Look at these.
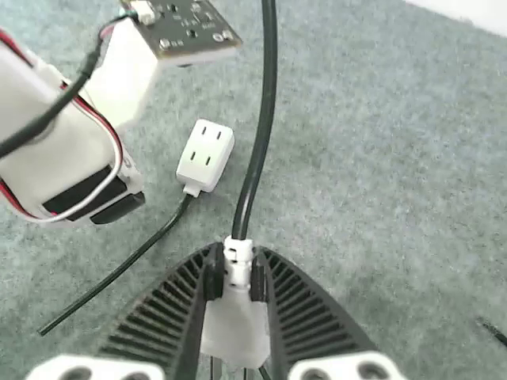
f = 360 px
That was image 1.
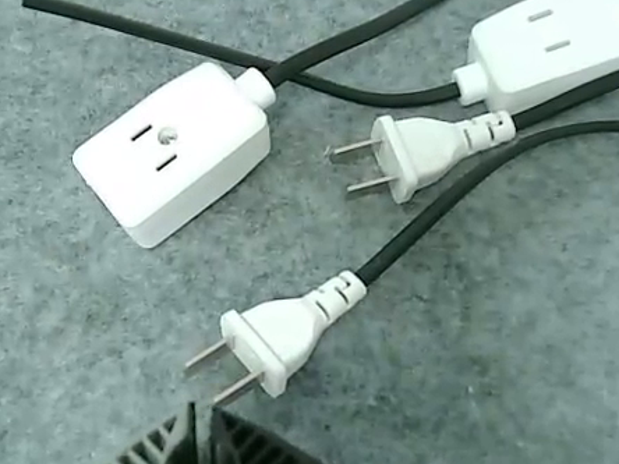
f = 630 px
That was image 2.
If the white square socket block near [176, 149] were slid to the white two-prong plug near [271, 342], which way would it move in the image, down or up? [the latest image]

down

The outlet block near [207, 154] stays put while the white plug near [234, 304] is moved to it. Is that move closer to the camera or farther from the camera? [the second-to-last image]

farther

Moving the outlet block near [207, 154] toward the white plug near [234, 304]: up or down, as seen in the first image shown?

down

